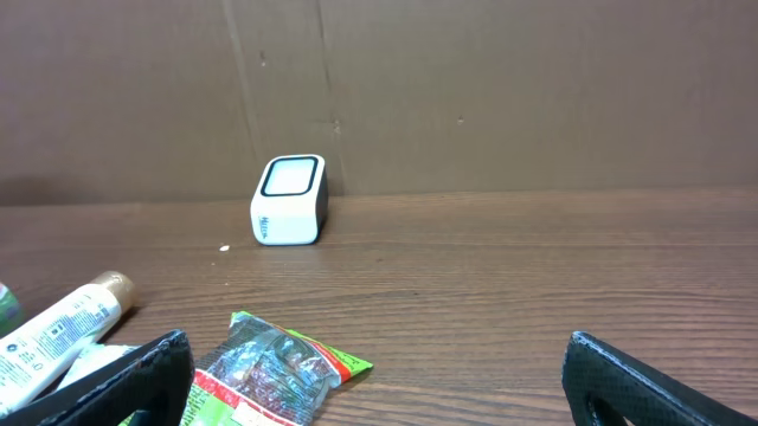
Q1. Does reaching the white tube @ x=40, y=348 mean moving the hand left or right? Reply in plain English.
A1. Horizontally, the white tube @ x=40, y=348 is offset from the gripper to the left.

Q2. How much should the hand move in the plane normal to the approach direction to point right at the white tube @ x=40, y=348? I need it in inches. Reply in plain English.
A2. The alignment correction needed for the white tube @ x=40, y=348 in the gripper's own frame is 11.4 inches to the left and 6.8 inches down.

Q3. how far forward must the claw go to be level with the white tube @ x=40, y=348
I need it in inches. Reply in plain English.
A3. In the pointing direction, the distance still to close between the jaws and the white tube @ x=40, y=348 is 6.9 inches.

